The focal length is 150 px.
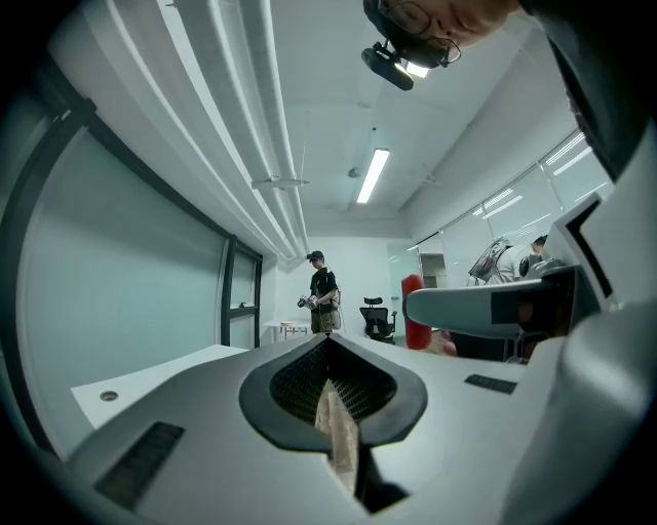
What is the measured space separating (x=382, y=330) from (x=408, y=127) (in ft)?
10.887

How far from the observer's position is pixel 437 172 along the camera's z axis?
2.486m

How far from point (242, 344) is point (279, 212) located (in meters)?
1.816

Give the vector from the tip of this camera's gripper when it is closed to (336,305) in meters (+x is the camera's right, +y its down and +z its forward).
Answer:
(0.120, 0.565, 2.034)

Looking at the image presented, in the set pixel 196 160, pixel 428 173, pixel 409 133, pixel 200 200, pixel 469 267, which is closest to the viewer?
pixel 196 160

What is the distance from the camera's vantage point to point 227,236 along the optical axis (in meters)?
1.512

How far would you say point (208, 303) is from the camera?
1261mm

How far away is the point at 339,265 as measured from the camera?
3.502m

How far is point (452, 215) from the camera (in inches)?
93.26

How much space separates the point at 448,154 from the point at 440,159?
0.205m

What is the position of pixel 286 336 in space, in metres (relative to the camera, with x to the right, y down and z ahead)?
(-0.690, 1.299, 2.469)

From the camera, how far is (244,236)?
5.325 ft

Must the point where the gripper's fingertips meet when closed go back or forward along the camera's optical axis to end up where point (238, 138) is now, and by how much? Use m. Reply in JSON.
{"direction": "forward", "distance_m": 0.569}

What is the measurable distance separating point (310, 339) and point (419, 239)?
13.514ft

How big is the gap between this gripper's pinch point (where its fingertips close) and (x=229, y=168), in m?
1.300

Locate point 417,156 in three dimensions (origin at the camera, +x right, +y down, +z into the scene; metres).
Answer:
(1.568, -1.835, 2.171)

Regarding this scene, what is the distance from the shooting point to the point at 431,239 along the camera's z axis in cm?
344.3

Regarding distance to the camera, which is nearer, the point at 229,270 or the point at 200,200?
the point at 200,200

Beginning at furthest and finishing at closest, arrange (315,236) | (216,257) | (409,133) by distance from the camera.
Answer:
1. (315,236)
2. (409,133)
3. (216,257)

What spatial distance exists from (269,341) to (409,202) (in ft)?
14.488

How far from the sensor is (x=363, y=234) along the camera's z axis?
146.84 inches

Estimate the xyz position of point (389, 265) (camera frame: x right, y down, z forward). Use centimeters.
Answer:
(149.6, 8.6, 356.3)

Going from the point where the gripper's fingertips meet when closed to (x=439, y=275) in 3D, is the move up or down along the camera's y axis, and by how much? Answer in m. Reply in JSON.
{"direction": "down", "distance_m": 0.312}

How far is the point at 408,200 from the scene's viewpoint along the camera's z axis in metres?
3.702

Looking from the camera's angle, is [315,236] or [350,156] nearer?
[350,156]

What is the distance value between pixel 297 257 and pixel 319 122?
2640 millimetres

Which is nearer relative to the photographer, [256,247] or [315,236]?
[256,247]
